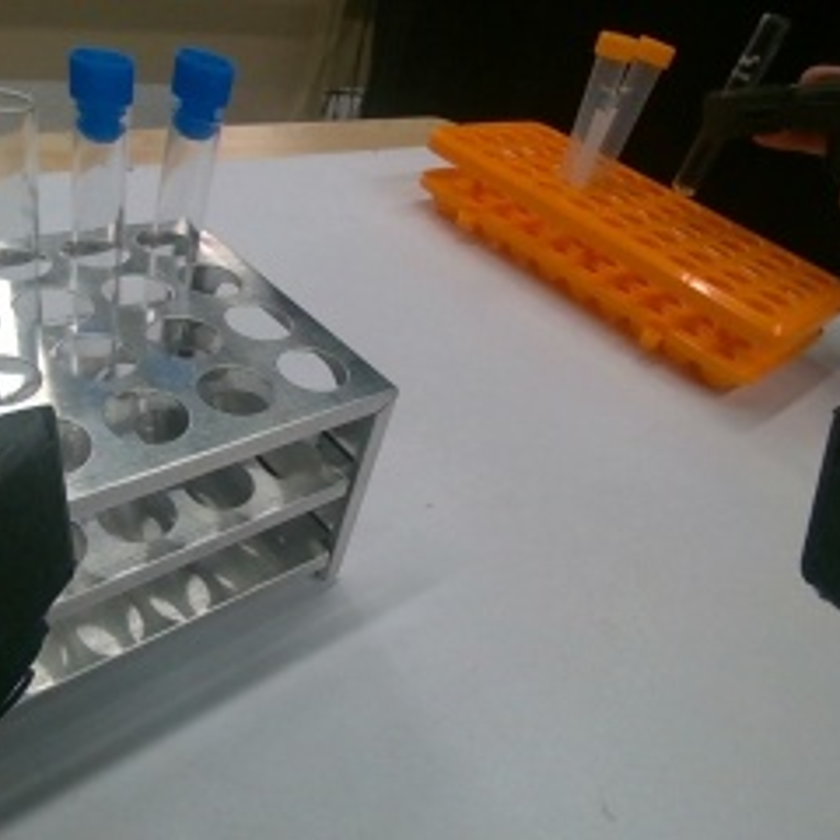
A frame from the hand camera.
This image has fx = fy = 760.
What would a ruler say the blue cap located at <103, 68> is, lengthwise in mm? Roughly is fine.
21 millimeters
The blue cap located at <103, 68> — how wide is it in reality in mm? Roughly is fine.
14 millimeters
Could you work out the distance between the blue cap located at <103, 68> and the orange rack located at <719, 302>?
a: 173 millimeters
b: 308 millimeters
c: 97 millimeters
b: 308 millimeters
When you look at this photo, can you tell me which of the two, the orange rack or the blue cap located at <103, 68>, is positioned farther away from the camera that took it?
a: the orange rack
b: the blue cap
a: the orange rack
